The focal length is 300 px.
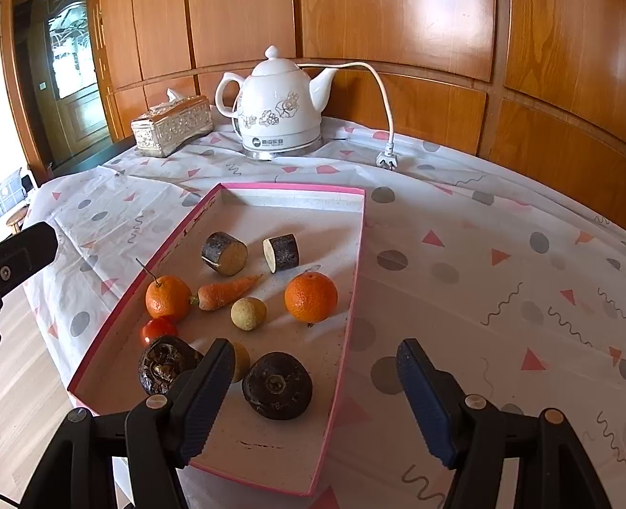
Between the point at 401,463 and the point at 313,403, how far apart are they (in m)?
0.070

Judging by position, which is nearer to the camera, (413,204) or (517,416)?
(517,416)

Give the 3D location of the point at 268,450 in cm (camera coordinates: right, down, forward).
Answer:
(-2.8, 11.9, 14.9)

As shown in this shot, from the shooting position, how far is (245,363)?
0.181m

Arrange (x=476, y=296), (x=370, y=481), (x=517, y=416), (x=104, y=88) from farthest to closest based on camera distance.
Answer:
1. (x=104, y=88)
2. (x=476, y=296)
3. (x=370, y=481)
4. (x=517, y=416)

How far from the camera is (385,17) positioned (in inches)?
14.45

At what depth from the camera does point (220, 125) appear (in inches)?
25.79

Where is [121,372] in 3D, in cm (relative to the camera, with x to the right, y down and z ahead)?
(-15.5, 9.4, 18.6)

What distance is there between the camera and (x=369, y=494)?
0.417ft

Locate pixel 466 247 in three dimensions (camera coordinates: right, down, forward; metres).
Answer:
(0.169, -0.009, 0.294)

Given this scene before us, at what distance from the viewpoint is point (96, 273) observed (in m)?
0.279

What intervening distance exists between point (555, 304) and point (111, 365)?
0.427m

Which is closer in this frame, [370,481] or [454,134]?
[370,481]

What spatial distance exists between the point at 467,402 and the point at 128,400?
0.719 ft

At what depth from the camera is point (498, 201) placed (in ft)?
1.053

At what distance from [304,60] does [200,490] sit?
2.171 ft

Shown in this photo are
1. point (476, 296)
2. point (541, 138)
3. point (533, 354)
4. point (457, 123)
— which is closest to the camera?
point (533, 354)

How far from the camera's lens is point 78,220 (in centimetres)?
38.8

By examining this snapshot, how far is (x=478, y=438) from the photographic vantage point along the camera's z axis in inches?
2.16

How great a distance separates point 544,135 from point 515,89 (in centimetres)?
8.6

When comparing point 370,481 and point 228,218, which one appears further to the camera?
point 228,218

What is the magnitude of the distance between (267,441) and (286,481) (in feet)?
0.097

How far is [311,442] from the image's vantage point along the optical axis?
0.153 metres
